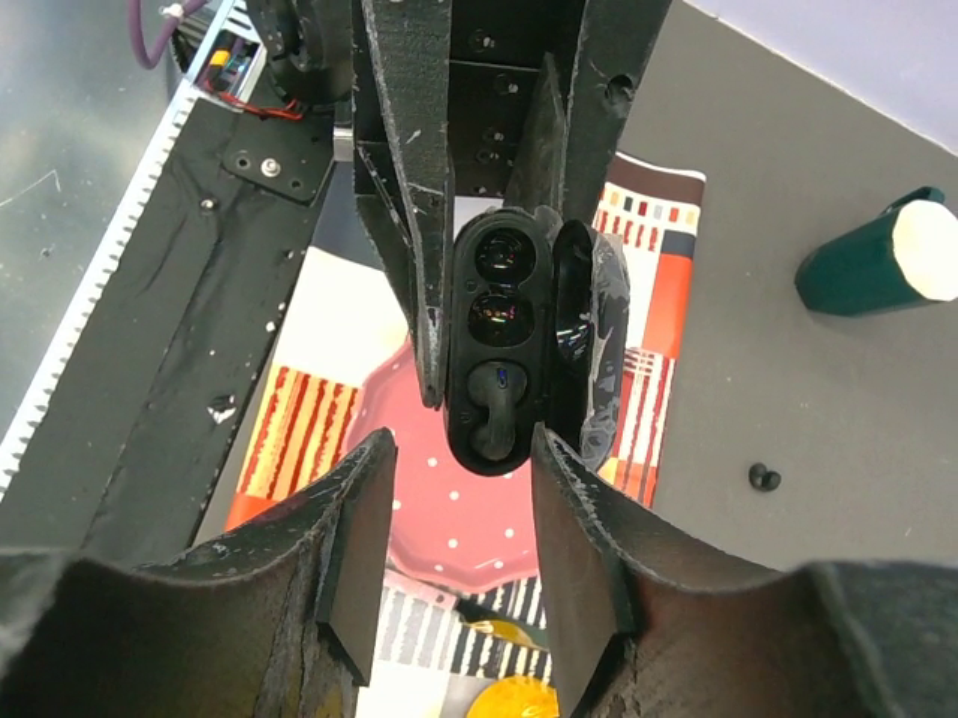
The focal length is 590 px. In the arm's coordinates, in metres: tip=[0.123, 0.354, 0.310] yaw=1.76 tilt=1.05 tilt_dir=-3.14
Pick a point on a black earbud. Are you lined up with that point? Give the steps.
Black earbud: at (497, 382)
Spot straight below the gripper: (463, 443)
Gap right in the picture ≈ 0.006 m
Gap up in the picture ≈ 0.014 m
Picture right, in the arm's axes = (cos(yaw), sin(yaw)) = (cos(1.76), sin(1.76)) = (-0.188, 0.982)
Picture up, in the arm's axes = (-sin(yaw), cos(yaw)) = (-0.982, -0.188)
Move = gap right × picture right + gap up × picture up = 0.006 × (-0.188, 0.982) + 0.014 × (-0.982, -0.188) = (-0.015, 0.003) m
New position = tip + move = (0.123, 0.354) + (-0.015, 0.003) = (0.108, 0.357) m
Length of the move = √((-0.015)² + 0.003²) = 0.015 m
Lined up (within 0.02 m)? 0.015 < 0.02, so yes
